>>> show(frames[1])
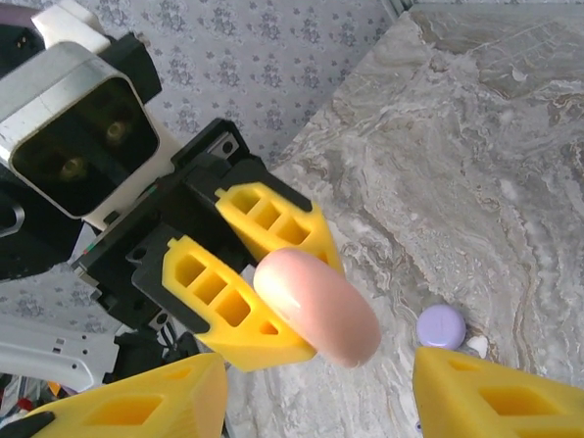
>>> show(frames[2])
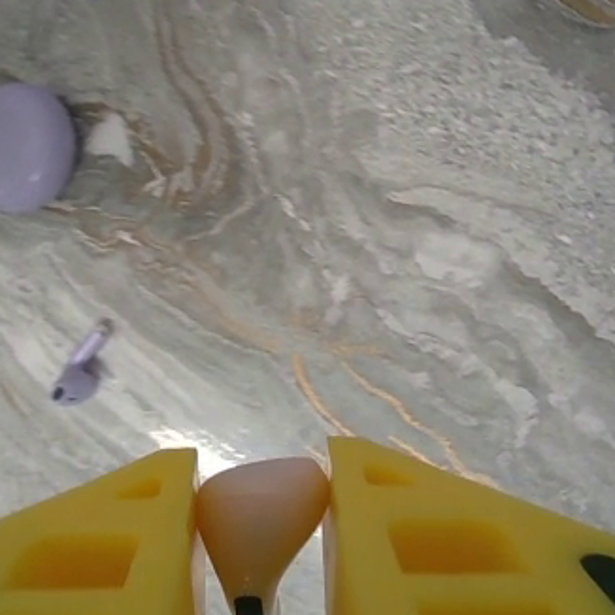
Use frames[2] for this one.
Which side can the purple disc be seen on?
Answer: left
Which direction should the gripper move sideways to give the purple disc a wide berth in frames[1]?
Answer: left
